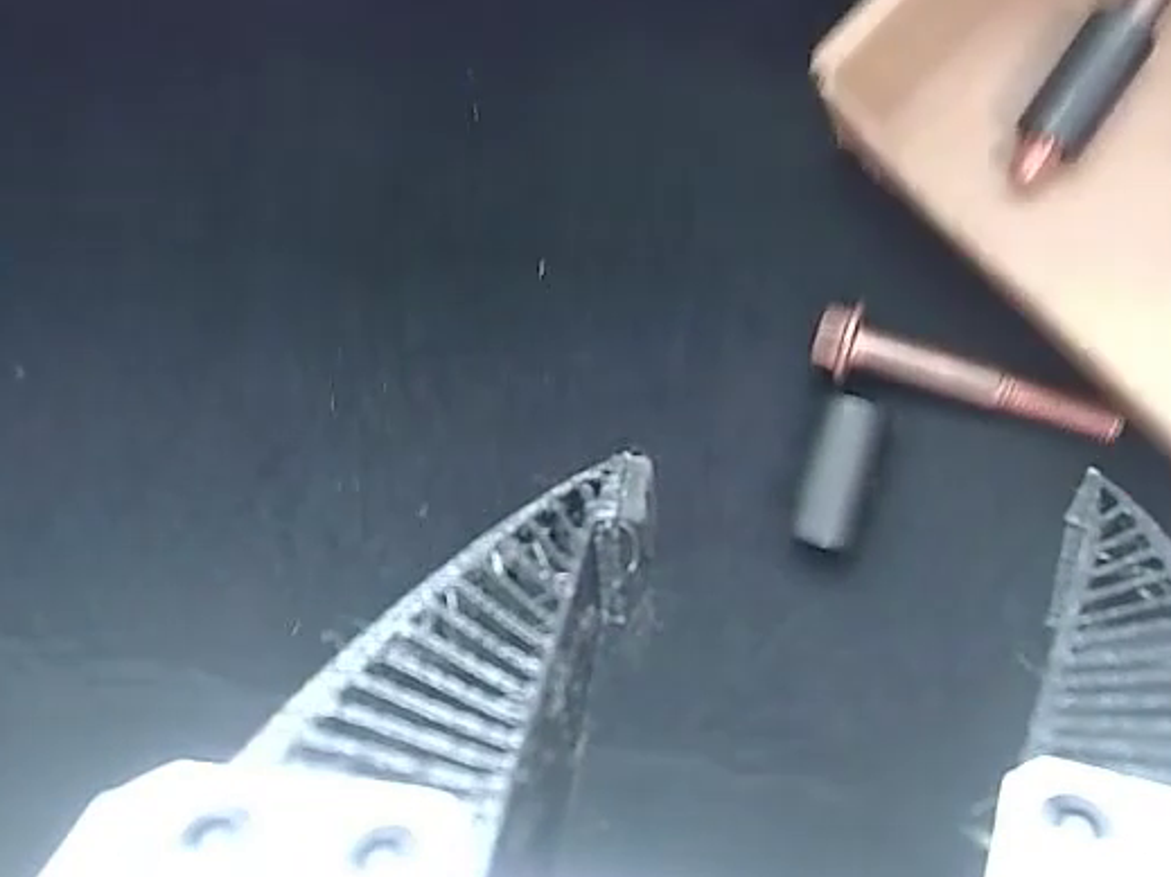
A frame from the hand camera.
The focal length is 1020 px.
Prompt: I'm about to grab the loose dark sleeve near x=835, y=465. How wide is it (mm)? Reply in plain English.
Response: To fit around the loose dark sleeve near x=835, y=465, the fingers should spread 14 millimeters.

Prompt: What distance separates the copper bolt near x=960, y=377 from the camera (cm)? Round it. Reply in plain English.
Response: The camera is separated from the copper bolt near x=960, y=377 by 25 centimeters.

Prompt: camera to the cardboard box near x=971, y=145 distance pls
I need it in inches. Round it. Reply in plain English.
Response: The estimated depth of the cardboard box near x=971, y=145 from the camera is 10 inches.

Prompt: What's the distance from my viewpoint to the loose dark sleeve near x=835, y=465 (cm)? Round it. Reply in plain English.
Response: The loose dark sleeve near x=835, y=465 appears at a camera distance of 24 centimeters.

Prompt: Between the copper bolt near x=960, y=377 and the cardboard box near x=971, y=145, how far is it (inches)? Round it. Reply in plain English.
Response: The vector from the cardboard box near x=971, y=145 to the copper bolt near x=960, y=377 has a length of 2 inches.

